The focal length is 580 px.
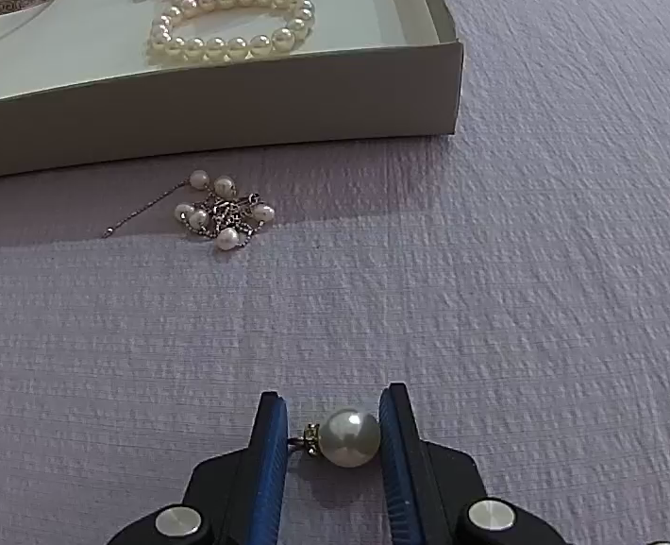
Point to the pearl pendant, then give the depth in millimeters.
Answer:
[345, 436], 119 millimeters

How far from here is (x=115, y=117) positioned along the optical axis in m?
0.17

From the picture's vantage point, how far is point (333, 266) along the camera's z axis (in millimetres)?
158

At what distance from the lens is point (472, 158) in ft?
0.60

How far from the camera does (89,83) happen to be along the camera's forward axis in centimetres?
16.2

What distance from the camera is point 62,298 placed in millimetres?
157

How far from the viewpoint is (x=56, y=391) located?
13.8 centimetres

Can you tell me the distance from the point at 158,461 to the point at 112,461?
0.01 m

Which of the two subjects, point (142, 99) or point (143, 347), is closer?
point (143, 347)

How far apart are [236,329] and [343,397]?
0.03 metres

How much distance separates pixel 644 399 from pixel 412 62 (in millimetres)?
113

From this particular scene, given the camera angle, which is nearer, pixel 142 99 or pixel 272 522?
pixel 272 522

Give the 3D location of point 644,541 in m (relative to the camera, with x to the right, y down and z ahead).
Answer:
(0.068, 0.059, 0.105)

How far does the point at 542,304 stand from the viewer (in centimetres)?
14.7

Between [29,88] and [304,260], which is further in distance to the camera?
[29,88]

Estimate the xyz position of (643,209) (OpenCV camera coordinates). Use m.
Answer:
(0.097, -0.020, 0.166)

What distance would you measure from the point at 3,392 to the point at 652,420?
0.17 metres

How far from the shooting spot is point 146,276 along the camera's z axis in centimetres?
16.0
